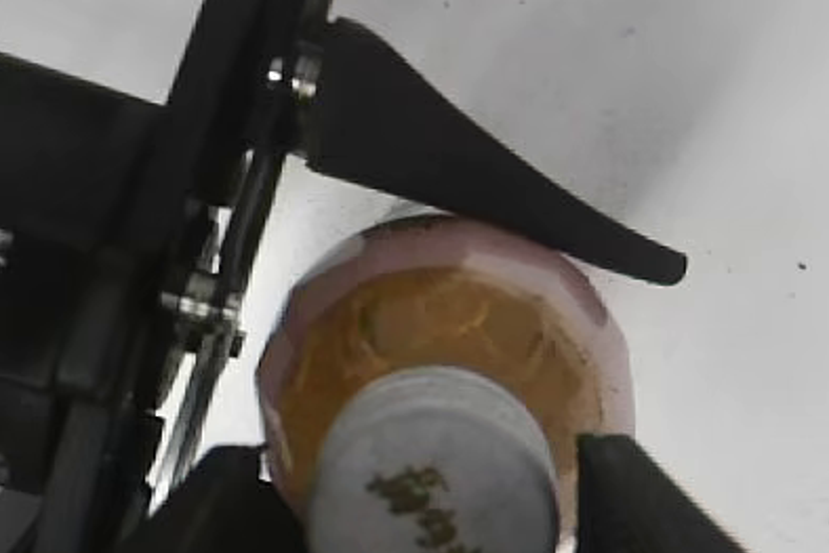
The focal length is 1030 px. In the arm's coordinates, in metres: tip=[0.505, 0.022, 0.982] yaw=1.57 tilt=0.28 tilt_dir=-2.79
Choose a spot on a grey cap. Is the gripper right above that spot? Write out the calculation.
Grey cap: pixel (432, 503)
Where the gripper would land: (419, 517)
Gap right in the image ≈ 0.003 m
Gap up in the image ≈ 0.006 m
Image right, in the arm's axes = (cos(yaw), sin(yaw)) = (cos(1.57), sin(1.57)) = (0.001, 1.000)
Image up, in the arm's axes = (-sin(yaw), cos(yaw)) = (-1.000, 0.001)
Move = gap right × image right + gap up × image up = 0.003 × (0.001, 1.000) + 0.006 × (-1.000, 0.001) = (-0.006, 0.003) m
New position = tip + move = (0.505, 0.022) + (-0.006, 0.003) = (0.499, 0.025) m
Distance to move = √((-0.006)² + 0.003²) = 0.007 m
Lined up (within 0.02 m)? 0.007 < 0.02, so yes
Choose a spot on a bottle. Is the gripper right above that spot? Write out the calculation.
Bottle: pixel (405, 352)
Where the gripper would land: (419, 517)
Gap right in the image ≈ -0.004 m
Gap up in the image ≈ 0.015 m
Image right, in the arm's axes = (cos(yaw), sin(yaw)) = (cos(1.57), sin(1.57)) = (0.001, 1.000)
Image up, in the arm's axes = (-sin(yaw), cos(yaw)) = (-1.000, 0.001)
Move = gap right × image right + gap up × image up = -0.004 × (0.001, 1.000) + 0.015 × (-1.000, 0.001) = (-0.015, -0.004) m
New position = tip + move = (0.505, 0.022) + (-0.015, -0.004) = (0.490, 0.018) m
Distance to move = √((-0.015)² + (-0.004)²) = 0.016 m
Lined up (within 0.02 m)? 0.016 < 0.02, so yes
